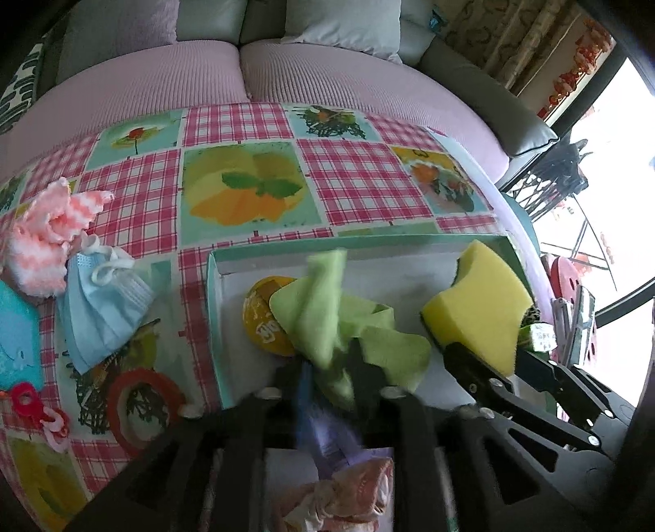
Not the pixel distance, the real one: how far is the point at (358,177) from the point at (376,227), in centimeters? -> 6.5 centimeters
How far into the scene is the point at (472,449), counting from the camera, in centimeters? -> 5.1 centimeters
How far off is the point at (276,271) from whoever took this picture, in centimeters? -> 16.9 centimeters
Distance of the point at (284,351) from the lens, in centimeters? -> 13.1 centimeters
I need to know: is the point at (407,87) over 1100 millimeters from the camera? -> No
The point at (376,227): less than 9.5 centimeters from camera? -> No
